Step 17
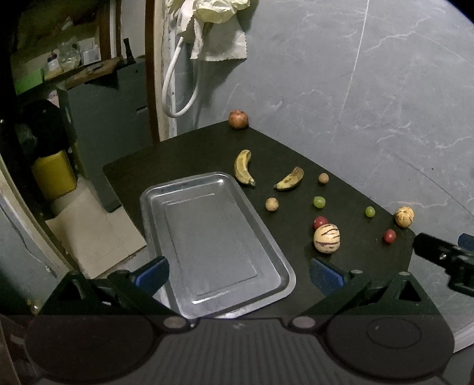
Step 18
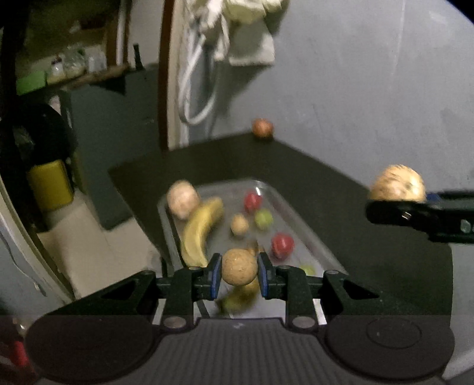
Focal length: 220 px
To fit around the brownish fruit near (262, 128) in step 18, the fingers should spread 6 centimetres.
